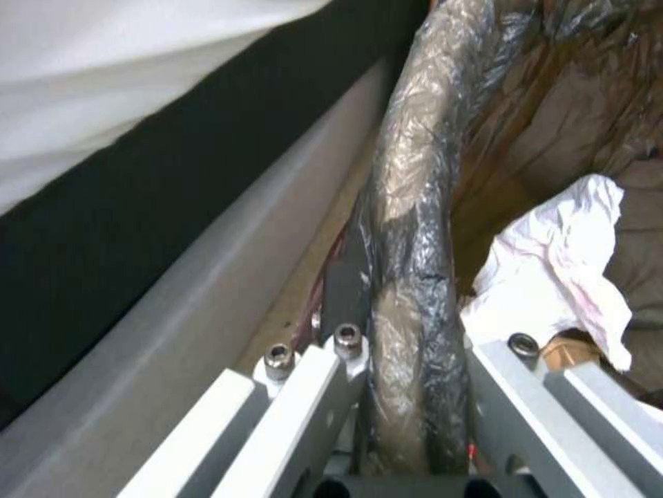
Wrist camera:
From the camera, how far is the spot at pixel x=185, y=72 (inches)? 8.3
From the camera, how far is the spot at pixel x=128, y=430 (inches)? 10.7
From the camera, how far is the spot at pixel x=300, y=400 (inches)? 3.1
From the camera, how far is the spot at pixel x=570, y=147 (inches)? 8.3
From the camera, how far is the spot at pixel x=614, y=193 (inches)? 8.8
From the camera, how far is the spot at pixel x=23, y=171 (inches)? 5.4
